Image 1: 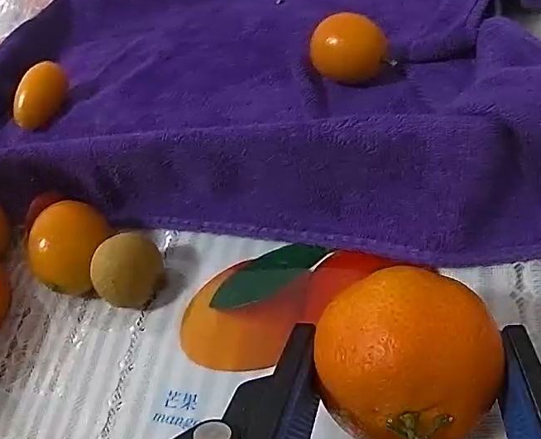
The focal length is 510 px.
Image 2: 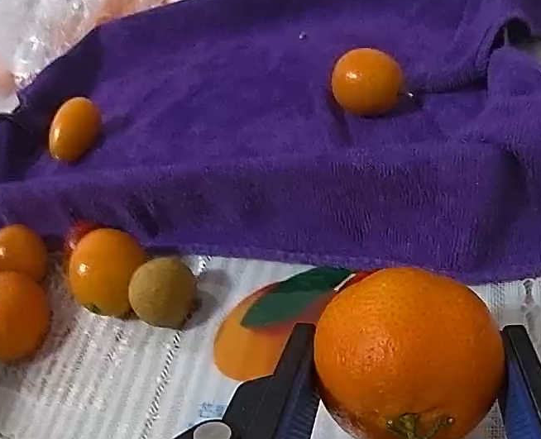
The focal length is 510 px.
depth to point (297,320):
17 cm
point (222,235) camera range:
19 cm
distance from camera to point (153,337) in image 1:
16 cm
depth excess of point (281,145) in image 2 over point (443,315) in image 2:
14 cm
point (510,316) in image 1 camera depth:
13 cm
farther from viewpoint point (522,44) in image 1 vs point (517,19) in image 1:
point (517,19) in image 1
